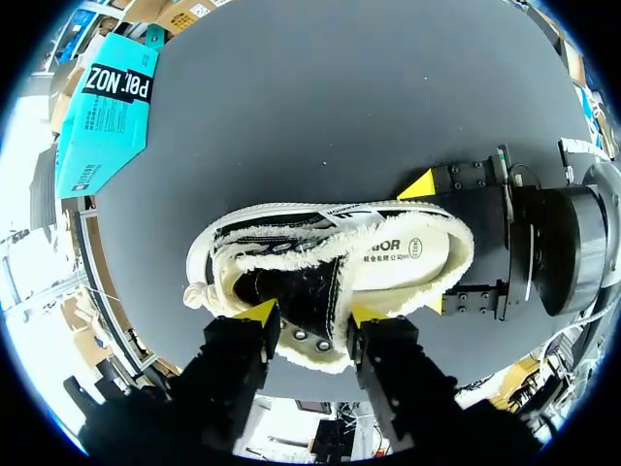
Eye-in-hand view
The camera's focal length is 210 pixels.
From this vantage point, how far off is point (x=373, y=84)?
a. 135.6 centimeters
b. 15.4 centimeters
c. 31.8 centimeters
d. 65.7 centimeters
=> b.
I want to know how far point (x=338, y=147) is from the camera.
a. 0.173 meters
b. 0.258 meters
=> a.
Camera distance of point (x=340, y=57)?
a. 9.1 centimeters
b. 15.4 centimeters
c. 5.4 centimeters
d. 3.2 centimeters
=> b.
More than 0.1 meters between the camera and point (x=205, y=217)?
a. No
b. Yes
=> b.
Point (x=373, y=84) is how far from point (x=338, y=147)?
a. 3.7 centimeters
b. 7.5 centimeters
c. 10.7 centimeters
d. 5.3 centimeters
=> b.
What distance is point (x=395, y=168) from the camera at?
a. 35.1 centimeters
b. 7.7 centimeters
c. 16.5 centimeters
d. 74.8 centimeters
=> c.
